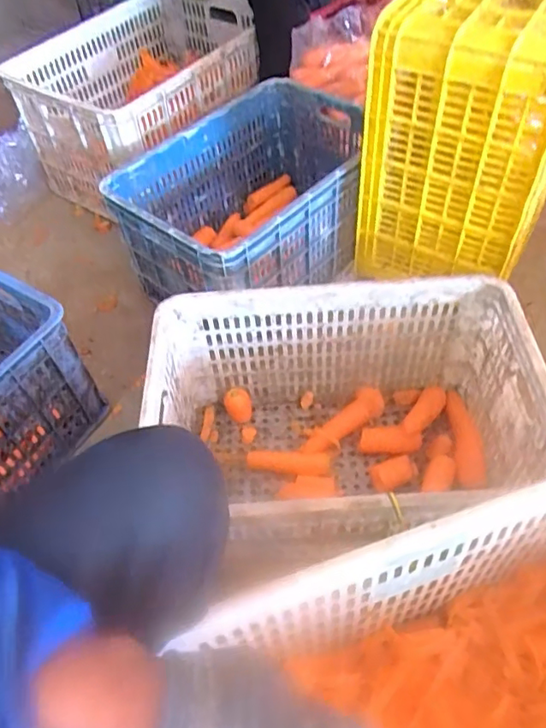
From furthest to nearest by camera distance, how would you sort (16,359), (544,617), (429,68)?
(429,68) → (16,359) → (544,617)

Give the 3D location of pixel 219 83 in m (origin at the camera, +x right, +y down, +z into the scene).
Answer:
(-0.129, -0.678, 1.353)

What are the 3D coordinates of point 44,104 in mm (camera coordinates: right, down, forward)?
(-535, -605, 1307)

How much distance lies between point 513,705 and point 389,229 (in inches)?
32.32

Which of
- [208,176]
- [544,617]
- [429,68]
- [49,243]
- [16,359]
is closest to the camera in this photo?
[544,617]

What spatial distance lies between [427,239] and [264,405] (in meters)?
0.447

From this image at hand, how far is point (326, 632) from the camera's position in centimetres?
66.1

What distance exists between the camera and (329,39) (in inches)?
52.53

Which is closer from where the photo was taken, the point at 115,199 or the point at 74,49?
the point at 115,199

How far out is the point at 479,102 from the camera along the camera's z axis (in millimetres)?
866

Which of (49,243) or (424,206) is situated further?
(49,243)

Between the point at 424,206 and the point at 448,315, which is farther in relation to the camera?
the point at 424,206

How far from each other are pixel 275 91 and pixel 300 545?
102.9cm

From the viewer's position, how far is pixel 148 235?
3.461 feet

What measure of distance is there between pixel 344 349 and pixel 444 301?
183 mm

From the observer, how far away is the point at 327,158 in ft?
4.540

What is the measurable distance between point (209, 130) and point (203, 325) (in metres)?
0.551

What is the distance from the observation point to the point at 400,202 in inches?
41.72

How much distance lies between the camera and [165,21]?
1.712 meters

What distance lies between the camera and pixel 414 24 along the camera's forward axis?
855mm

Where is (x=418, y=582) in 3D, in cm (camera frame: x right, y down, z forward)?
(16.7, 25.1, 64.2)

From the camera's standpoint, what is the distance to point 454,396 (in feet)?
3.334

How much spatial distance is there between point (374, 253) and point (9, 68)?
3.195 feet
